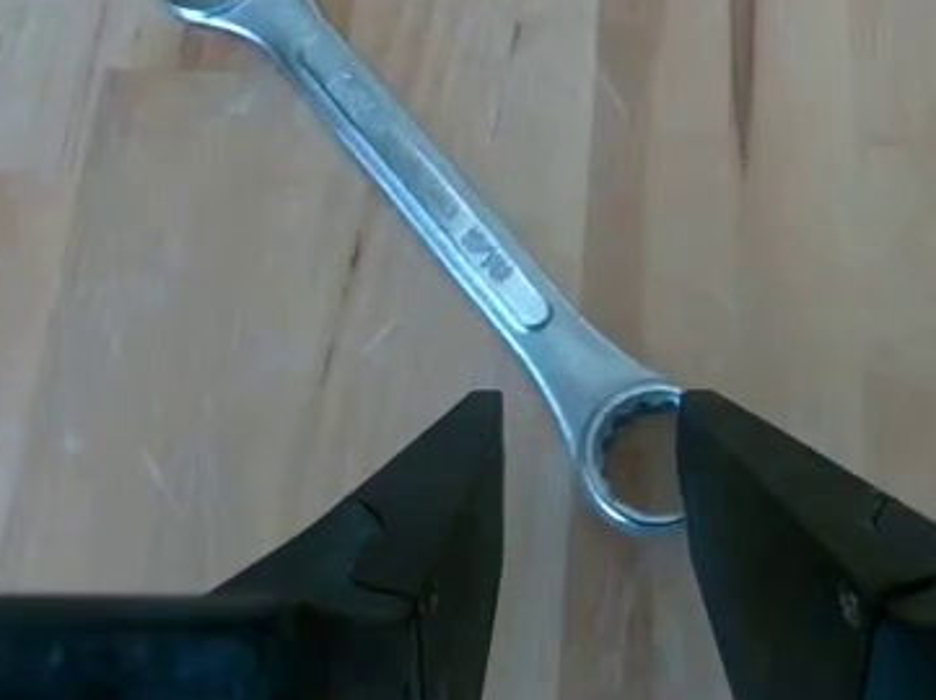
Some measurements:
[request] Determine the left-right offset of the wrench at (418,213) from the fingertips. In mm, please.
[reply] 28 mm left, more or less.
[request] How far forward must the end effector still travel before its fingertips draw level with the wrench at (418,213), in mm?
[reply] 37 mm from the fingertips.
